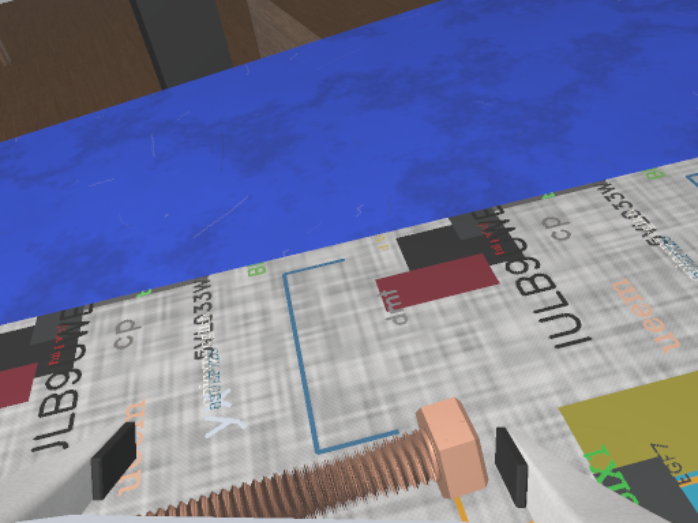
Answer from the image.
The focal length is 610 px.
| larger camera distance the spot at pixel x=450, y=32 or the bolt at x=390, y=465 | spot at pixel x=450, y=32 |
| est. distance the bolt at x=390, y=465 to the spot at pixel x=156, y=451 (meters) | 0.083 |
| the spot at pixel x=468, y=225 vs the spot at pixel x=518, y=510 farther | spot at pixel x=468, y=225 |
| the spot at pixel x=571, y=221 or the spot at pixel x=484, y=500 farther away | spot at pixel x=571, y=221 |
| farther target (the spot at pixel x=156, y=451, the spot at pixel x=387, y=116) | spot at pixel x=387, y=116 |
